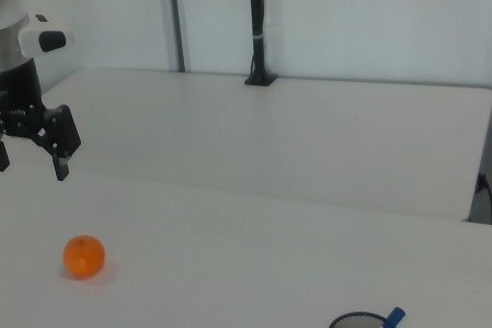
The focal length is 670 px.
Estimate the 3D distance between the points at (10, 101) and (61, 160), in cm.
10.6
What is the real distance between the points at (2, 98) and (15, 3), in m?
0.110
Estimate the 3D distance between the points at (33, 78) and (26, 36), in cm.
6.0
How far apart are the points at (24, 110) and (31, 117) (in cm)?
1.2
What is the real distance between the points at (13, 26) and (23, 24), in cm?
1.6
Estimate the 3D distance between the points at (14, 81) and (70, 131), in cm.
9.4
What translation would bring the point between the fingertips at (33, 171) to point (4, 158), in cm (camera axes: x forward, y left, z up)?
0.9, 4.1, 1.9
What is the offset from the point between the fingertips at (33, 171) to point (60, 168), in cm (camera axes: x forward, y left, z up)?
-3.3, -4.2, 0.2
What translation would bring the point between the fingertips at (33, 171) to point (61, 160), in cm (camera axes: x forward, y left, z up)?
-4.3, -4.5, 1.1
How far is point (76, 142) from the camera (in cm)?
84.6
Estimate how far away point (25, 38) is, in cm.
75.3
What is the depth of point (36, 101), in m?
0.812
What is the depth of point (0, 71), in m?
0.772
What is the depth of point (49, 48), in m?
0.778
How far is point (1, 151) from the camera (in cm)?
89.8
